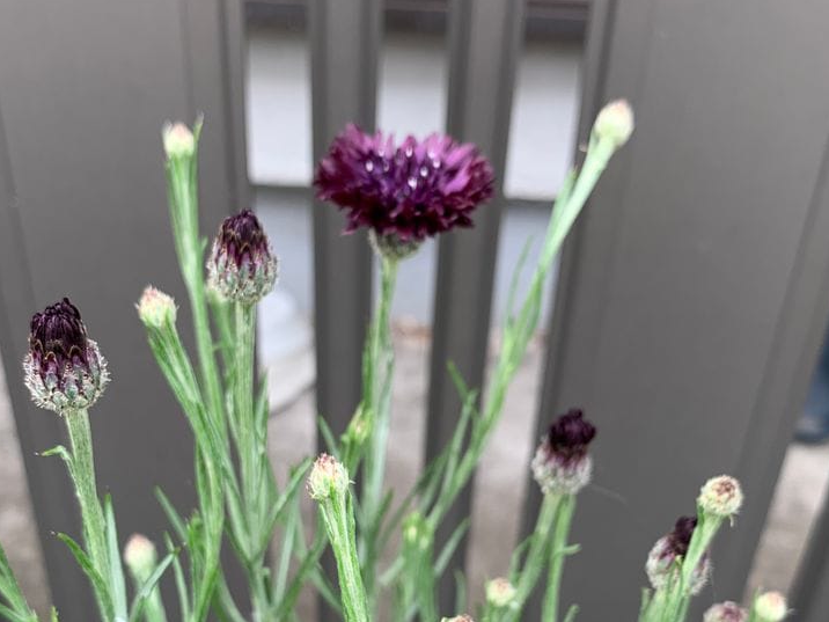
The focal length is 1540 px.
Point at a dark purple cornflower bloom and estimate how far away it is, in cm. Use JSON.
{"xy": [403, 184], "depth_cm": 32.7}
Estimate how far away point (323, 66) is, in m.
0.385
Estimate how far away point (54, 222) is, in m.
0.405
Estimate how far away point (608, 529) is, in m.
0.457
